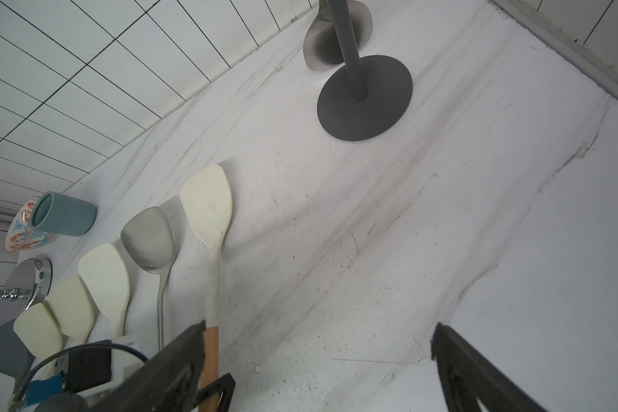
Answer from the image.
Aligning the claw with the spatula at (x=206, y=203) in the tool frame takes 7.4 inches left and 3.0 inches down.
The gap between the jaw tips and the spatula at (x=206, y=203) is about 13.5 inches.
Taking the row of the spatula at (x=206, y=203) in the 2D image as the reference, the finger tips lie below it.
